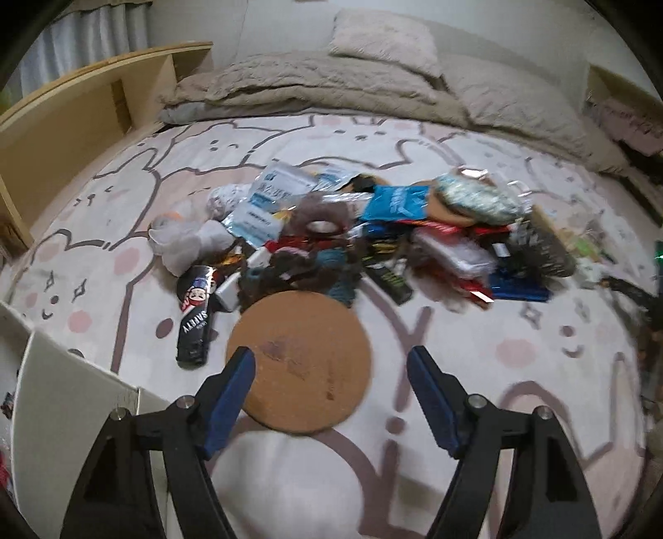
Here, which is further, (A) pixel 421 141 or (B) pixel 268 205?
(A) pixel 421 141

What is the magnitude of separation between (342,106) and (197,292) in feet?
2.091

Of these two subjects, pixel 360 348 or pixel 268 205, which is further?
pixel 268 205

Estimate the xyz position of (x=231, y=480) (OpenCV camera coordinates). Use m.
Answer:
(-0.061, 0.121, 0.115)

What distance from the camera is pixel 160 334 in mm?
179

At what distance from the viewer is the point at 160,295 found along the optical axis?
204 mm

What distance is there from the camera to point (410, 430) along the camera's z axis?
14.1 cm

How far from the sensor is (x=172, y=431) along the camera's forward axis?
5.7cm

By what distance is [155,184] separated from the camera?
344 millimetres

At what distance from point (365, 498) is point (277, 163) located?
32.0 cm

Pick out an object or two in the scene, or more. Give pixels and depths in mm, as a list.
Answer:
- bunny-print bedspread (519,373): 156 mm

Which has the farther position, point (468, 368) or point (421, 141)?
point (421, 141)

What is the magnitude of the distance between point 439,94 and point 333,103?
35.8 centimetres

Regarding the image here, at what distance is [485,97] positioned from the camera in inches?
20.59

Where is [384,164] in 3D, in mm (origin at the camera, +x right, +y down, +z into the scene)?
(89, -192, 370)

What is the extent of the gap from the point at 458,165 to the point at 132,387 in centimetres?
51.8

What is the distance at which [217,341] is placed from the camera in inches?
7.24

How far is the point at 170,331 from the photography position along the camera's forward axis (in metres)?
0.182
